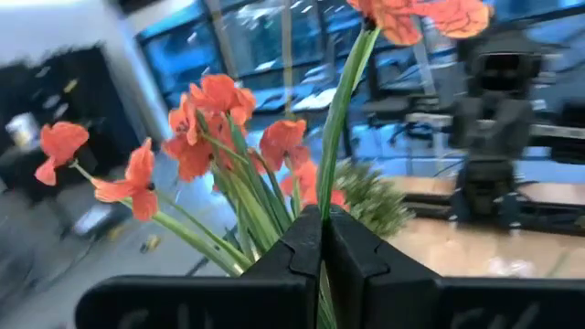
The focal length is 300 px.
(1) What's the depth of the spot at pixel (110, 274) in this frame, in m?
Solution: That's 2.45 metres.
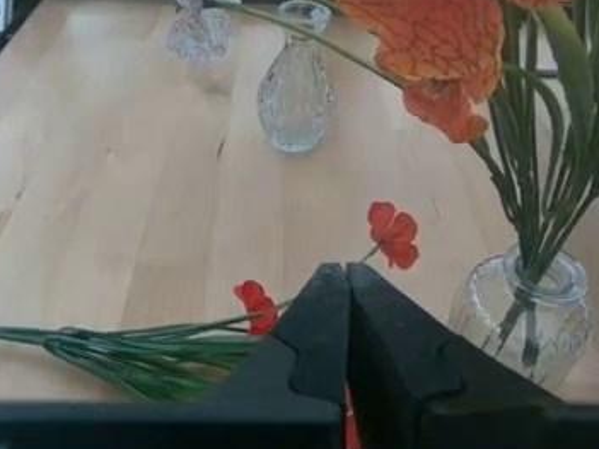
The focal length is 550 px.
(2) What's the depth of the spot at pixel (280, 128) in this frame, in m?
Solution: That's 0.44 metres.
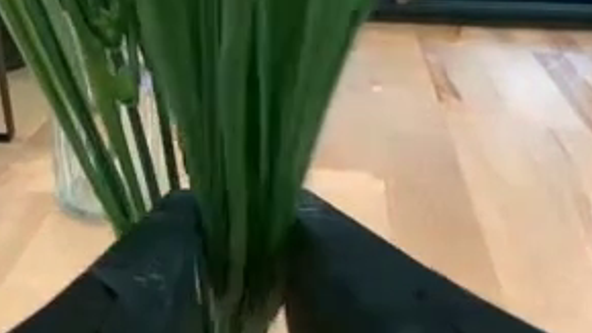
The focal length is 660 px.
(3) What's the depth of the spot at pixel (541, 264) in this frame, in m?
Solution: That's 0.37 metres.
